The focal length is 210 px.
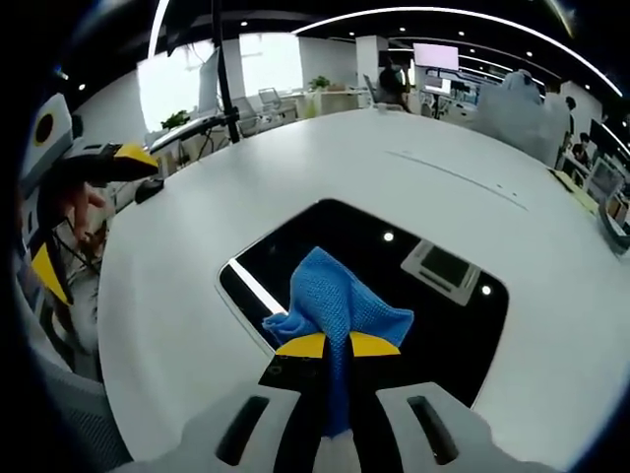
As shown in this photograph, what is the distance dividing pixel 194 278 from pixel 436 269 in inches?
9.15

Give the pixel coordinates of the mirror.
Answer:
(433, 325)

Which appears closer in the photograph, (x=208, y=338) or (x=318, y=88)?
(x=208, y=338)

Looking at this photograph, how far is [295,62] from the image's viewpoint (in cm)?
376.3

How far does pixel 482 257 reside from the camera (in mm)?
169

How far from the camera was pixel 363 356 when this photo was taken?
0.259ft

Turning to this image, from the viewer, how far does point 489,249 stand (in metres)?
0.175

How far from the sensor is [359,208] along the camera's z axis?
9.52 inches

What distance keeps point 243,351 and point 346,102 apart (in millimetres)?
4546

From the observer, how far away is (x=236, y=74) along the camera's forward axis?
3.169m

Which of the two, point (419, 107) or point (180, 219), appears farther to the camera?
point (419, 107)

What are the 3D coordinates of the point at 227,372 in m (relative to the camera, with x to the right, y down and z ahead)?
(-0.071, 0.095, 0.114)

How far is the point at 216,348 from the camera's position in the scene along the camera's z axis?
128mm

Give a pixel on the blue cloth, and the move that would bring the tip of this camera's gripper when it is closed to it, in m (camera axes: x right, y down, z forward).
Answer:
(340, 301), offset (-0.003, -0.018, -0.005)

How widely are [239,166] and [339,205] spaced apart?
0.916ft

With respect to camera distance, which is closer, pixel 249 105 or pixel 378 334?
pixel 378 334

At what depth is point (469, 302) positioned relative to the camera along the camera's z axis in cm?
13.3

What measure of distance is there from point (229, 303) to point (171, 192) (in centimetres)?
36.7

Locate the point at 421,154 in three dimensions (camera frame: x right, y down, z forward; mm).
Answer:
(198, -179, 374)
